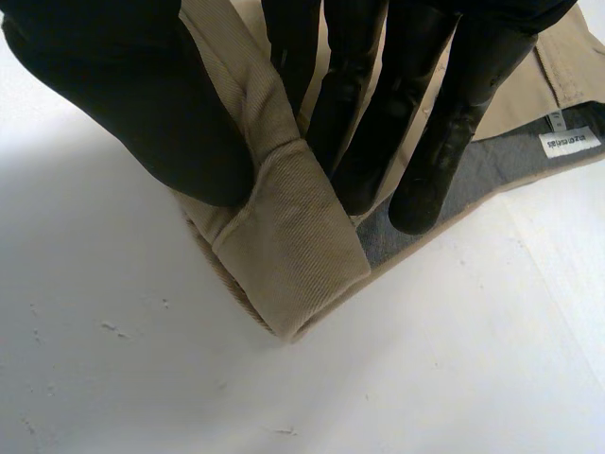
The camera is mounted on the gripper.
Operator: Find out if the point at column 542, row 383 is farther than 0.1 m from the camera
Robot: yes
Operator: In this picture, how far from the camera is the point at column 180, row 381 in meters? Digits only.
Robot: 0.13
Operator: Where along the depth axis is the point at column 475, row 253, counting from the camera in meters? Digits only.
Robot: 0.19
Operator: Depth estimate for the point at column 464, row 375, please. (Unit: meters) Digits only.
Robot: 0.17
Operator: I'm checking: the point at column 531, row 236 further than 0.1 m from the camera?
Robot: yes
